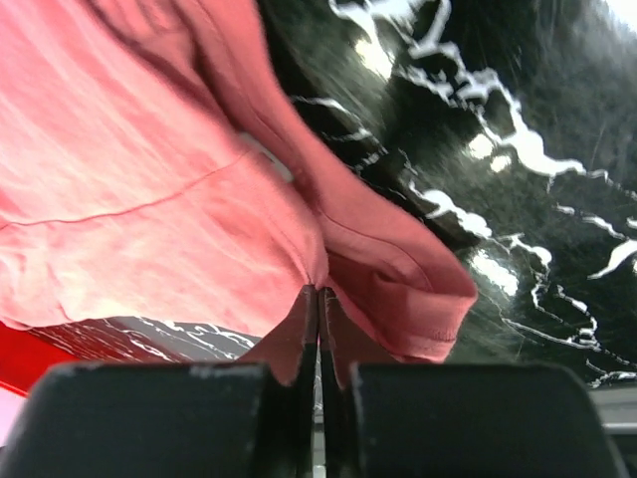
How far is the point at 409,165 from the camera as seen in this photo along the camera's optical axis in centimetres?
12.7

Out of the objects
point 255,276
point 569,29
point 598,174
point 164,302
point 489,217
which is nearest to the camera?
point 569,29

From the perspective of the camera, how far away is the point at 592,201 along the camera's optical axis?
0.114m

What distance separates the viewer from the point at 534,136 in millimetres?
105

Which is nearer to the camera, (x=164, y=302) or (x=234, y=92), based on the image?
(x=234, y=92)

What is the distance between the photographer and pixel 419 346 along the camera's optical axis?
6.33 inches

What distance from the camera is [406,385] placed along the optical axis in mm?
33

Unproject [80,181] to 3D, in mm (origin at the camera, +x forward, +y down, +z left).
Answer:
(183, -29, 115)

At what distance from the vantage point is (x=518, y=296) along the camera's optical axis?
158 millimetres

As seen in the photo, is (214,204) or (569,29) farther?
(214,204)

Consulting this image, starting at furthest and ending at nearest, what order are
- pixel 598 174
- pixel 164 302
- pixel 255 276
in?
pixel 164 302 > pixel 255 276 > pixel 598 174

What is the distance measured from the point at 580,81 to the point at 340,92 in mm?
61

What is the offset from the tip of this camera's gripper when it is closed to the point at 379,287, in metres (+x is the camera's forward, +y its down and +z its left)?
(0.013, -0.001, -0.025)

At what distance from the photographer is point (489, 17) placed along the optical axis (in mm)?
88

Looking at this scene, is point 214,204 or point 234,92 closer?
point 234,92

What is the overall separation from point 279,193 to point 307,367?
0.074 meters

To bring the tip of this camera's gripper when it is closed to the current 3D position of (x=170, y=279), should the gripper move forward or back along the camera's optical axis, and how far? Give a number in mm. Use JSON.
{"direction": "forward", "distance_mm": 79}

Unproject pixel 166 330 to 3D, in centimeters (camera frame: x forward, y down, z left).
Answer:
(36.0, 8.1, 14.5)

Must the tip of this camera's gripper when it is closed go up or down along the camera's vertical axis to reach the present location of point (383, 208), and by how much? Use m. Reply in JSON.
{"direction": "up", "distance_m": 0.032}

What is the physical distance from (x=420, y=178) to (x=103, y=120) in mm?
119

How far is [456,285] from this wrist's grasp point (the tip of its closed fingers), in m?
0.054

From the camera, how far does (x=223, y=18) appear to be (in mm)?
107

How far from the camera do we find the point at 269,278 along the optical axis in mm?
181

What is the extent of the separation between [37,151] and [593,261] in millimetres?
232

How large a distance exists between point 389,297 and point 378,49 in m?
0.095

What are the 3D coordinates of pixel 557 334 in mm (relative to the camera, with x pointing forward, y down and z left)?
(168, 40, -103)

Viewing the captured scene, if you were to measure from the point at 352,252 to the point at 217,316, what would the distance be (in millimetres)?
119
